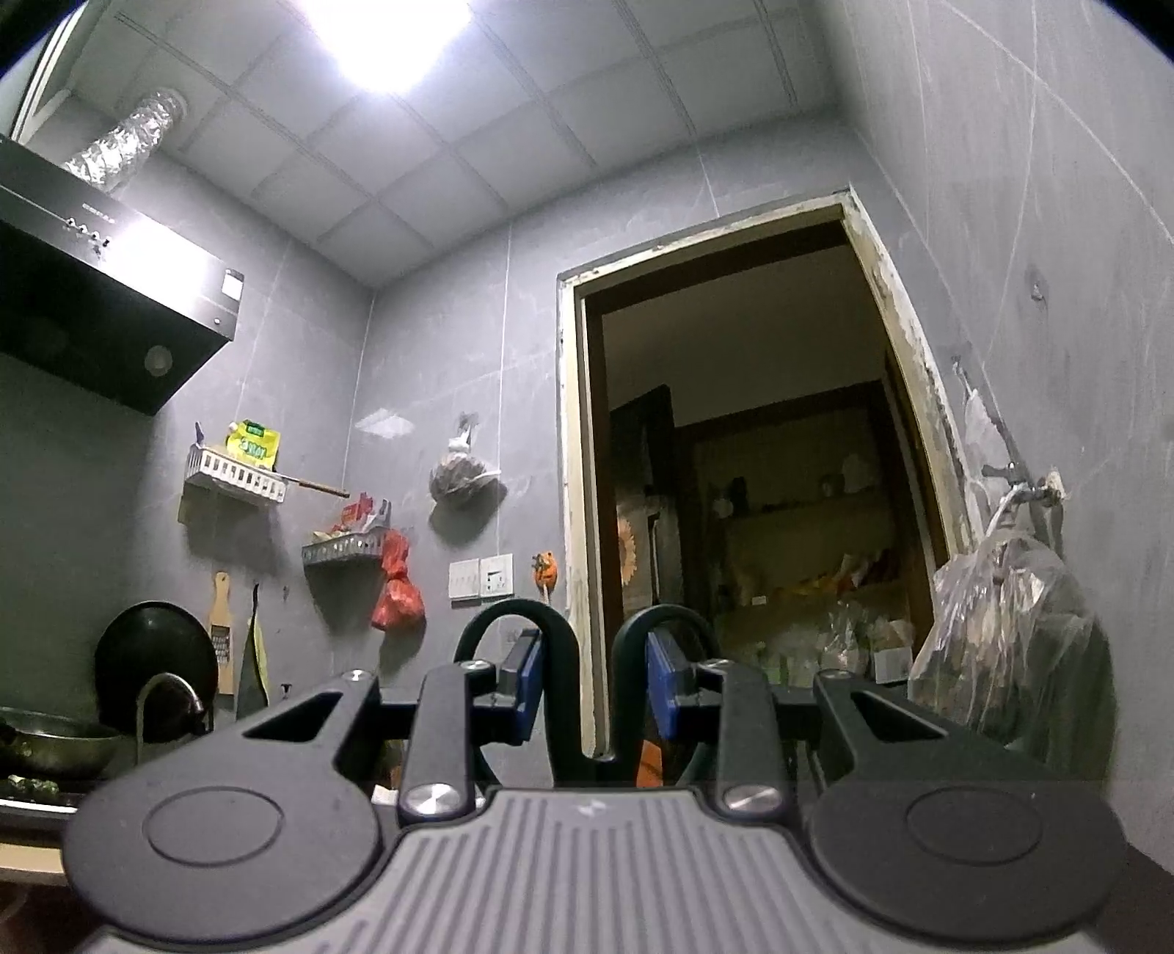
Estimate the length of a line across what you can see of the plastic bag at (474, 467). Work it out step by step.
Real span ~ 12.8 cm
Edges: (446, 453), (495, 479)
Span in pixels = sqrt((495 - 446)**2 + (479 - 453)**2) = 55 px
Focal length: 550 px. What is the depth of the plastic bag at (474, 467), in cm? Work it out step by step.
Depth = focal length * real span / span in pixels = 550 * 12.8 / 55 = 128.0 cm
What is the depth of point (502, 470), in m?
1.237
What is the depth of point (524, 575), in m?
1.133
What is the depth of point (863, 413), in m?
2.125
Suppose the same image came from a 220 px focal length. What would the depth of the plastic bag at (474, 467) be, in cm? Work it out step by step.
Depth = focal length * real span / span in pixels = 220 * 12.8 / 55 = 51.2 cm
